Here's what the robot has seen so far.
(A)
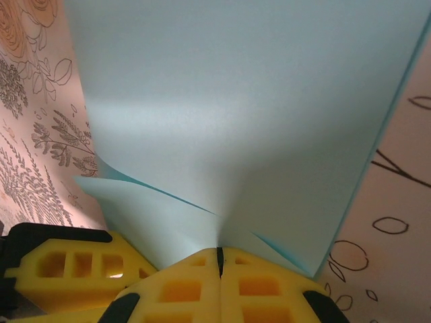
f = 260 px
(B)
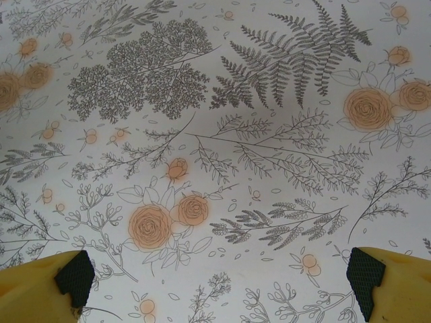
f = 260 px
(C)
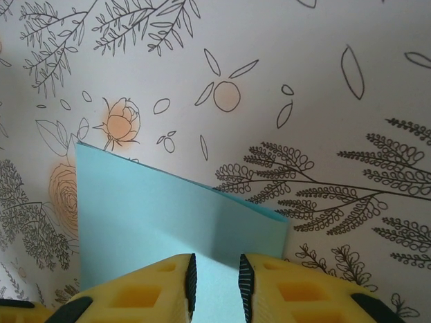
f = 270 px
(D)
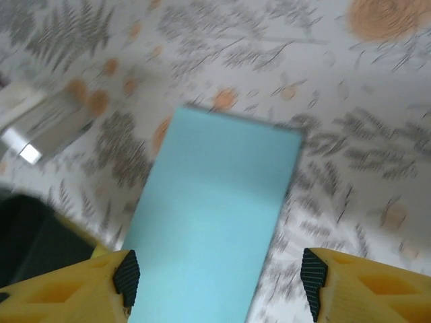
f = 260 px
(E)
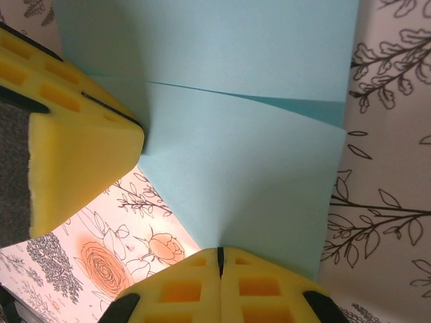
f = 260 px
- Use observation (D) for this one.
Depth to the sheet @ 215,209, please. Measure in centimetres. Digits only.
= 19.2
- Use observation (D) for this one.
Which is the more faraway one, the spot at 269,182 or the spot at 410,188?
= spot at 269,182
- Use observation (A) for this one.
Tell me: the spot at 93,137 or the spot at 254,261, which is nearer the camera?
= spot at 254,261
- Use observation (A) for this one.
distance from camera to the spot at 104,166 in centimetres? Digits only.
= 12.0
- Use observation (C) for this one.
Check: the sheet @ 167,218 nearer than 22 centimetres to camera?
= Yes.
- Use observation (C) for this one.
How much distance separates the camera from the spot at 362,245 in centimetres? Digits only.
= 7.3
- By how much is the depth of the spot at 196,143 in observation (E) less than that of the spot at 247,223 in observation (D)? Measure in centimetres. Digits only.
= 9.9
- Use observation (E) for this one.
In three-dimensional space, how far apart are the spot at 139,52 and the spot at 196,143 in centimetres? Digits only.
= 3.3
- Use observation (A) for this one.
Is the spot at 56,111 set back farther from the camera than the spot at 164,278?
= Yes.
